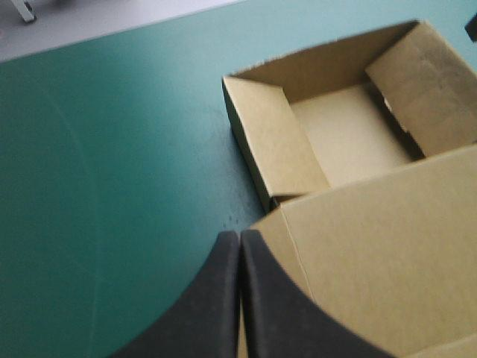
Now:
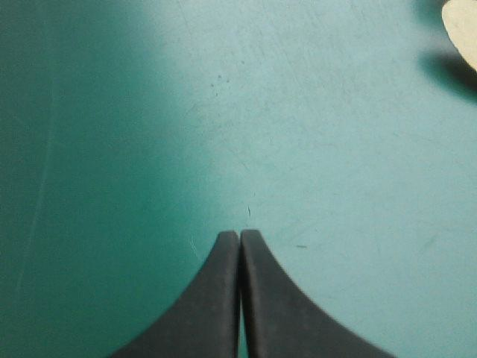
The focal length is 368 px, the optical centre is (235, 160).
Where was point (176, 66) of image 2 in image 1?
[196, 208]
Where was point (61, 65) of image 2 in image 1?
[104, 208]
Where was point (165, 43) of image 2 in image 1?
[186, 186]
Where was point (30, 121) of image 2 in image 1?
[83, 261]
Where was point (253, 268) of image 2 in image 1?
on the gripper
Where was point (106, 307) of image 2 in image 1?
out of view
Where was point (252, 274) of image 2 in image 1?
on the gripper
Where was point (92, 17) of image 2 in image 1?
[126, 163]
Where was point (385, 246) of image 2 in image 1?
out of view
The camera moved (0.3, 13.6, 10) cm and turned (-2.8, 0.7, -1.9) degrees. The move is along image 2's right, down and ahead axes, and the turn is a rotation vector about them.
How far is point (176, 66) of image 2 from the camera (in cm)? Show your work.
Same point in image 1: (196, 208)
Lens distortion: small
Without the rotation = (196, 208) rotated by (2.8, -0.7, 1.9) degrees = (190, 188)
Parallax in y = 188 - 66 = 122 px
Pixels from centre = 188 - 160 = 28 px
Depth = (focal length * move down - pixels from centre * move ahead) / parallax = (368 * 13.6 - 28 * 10) / 122 = (5004.8 - 280) / 122 = 4724.8 / 122 = 38.7 cm
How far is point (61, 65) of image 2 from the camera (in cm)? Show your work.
Same point in image 1: (104, 208)
Lens distortion: small
Without the rotation = (104, 208) rotated by (2.8, -0.7, 1.9) degrees = (98, 186)
Parallax in y = 186 - 65 = 121 px
Pixels from centre = 186 - 160 = 26 px
Depth = (focal length * move down - pixels from centre * move ahead) / parallax = (368 * 13.6 - 26 * 10) / 121 = (5004.8 - 260) / 121 = 4744.8 / 121 = 39.2 cm
